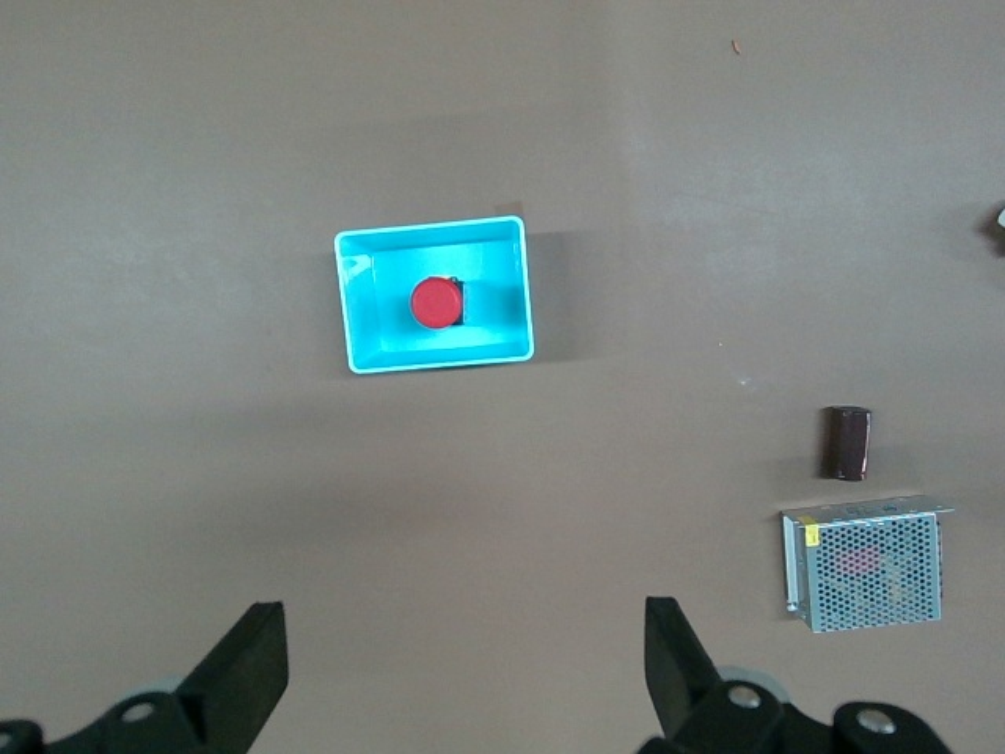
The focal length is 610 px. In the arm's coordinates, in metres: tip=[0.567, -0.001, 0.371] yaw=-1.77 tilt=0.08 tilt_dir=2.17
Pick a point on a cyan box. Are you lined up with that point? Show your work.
Cyan box: pixel (360, 313)
Where the gripper would land: (519, 392)
Error right in the image ≈ -0.128 m
Error up in the image ≈ 0.073 m
Image right, in the arm's axes = (cos(yaw), sin(yaw)) = (cos(-1.77), sin(-1.77)) = (-0.198, -0.980)
Image up, in the arm's axes = (-sin(yaw), cos(yaw)) = (0.980, -0.198)
Move = error right × image right + error up × image up = -0.128 × (-0.198, -0.980) + 0.073 × (0.980, -0.198) = (0.097, 0.111) m
Target = tip + move = (0.567, -0.001) + (0.097, 0.111) = (0.664, 0.110) m
Distance to move = √(0.097² + 0.111²) = 0.147 m
Lined up (within 0.02 m)? 0.147 ≥ 0.02, so no
